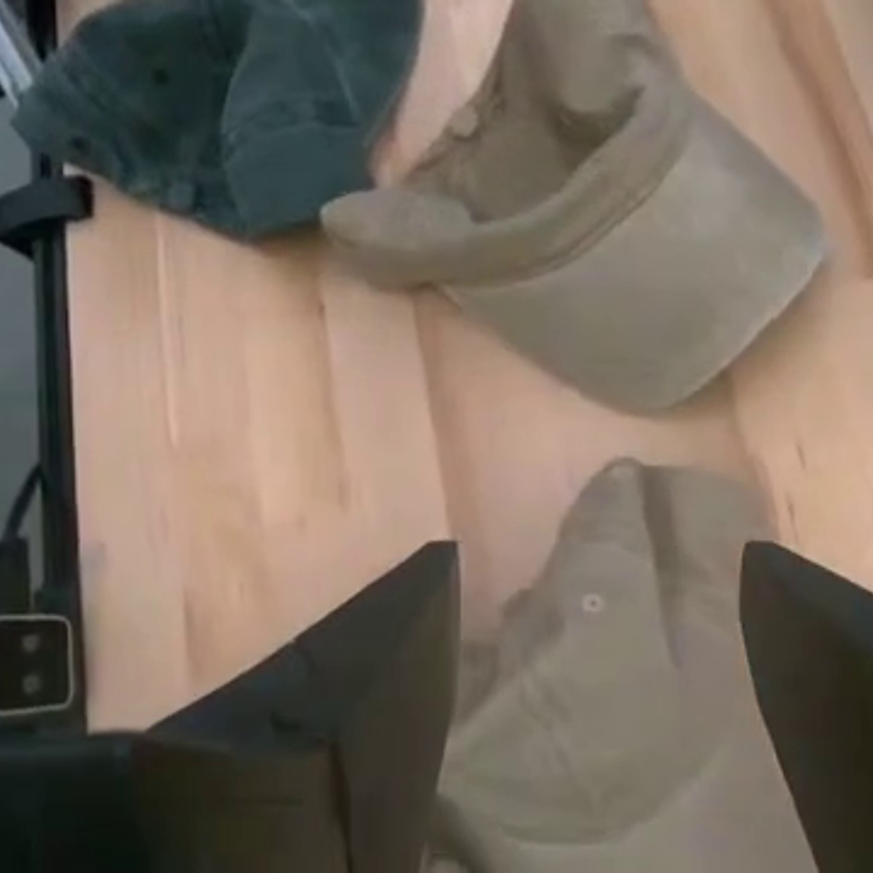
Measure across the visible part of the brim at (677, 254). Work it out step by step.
Actual size ≈ 13.4 cm
Edges: (540, 363), (782, 172)
Size in the image = √((782 - 540)² + (363 - 172)²) = 308 px
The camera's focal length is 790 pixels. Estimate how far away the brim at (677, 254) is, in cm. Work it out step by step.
Distance = focal length × actual size / size in the image = 790 × 13.4 / 308 = 34.4 cm
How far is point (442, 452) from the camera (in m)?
0.371
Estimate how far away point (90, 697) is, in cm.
38.1
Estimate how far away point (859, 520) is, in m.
0.328
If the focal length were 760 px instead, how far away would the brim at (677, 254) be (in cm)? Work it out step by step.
Distance = focal length × actual size / size in the image = 760 × 13.4 / 308 = 33.1 cm
